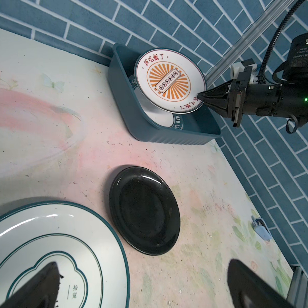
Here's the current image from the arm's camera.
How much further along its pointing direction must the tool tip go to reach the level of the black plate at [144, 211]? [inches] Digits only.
7.3
